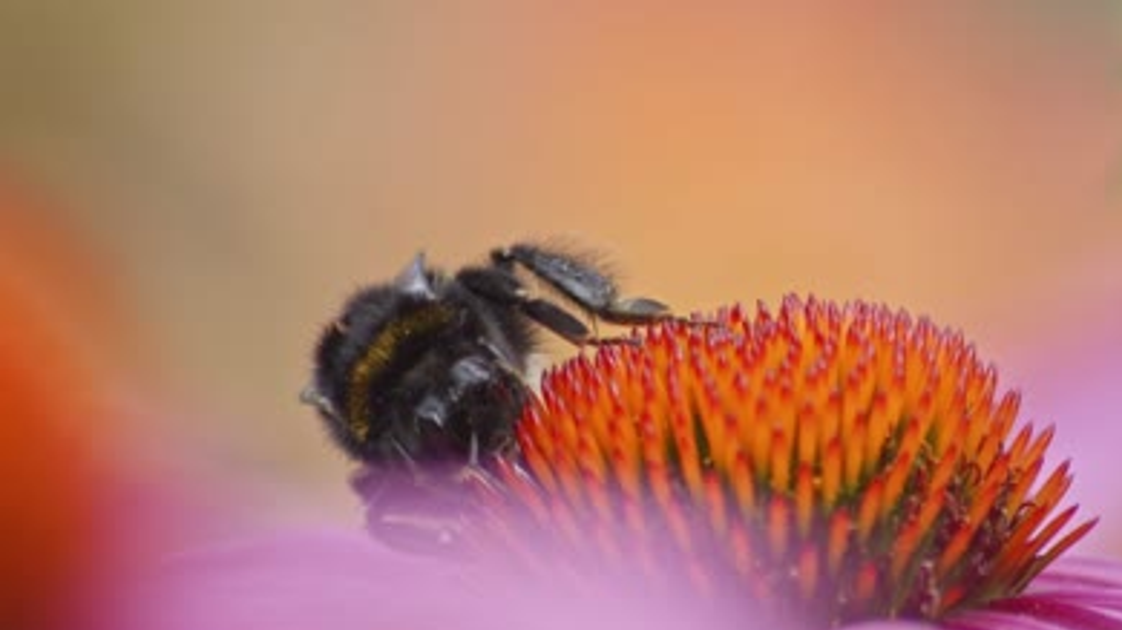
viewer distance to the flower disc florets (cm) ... 19.4
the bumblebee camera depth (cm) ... 21.3
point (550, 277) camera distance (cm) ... 21.7
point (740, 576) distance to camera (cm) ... 19.0
